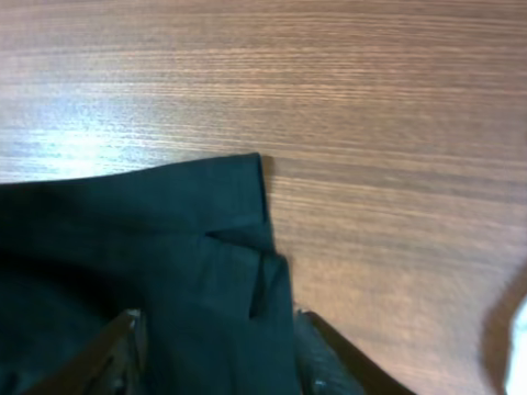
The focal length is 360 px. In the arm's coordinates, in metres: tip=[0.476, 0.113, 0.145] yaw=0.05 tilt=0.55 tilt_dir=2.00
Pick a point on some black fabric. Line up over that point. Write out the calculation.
Black fabric: pixel (11, 262)
Going straight down, the gripper lands at: (270, 263)
Error right in the image: about -0.220 m
Error up in the image: about -0.008 m
Image right, in the arm's axes = (cos(yaw), sin(yaw)) = (cos(0.05), sin(0.05)) = (0.999, 0.050)
Image up, in the arm's axes = (-sin(yaw), cos(yaw)) = (-0.050, 0.999)
Move = error right * image right + error up * image up = -0.220 * (0.999, 0.050) + (-0.008) * (-0.050, 0.999) = (-0.219, -0.019) m
Target = tip + move = (0.476, 0.113) + (-0.219, -0.019) = (0.257, 0.094) m
Distance to move = sqrt((-0.219)^2 + (-0.019)^2) = 0.220 m
Lined up before moving (within 0.02 m)? 0.220 >= 0.02, so no
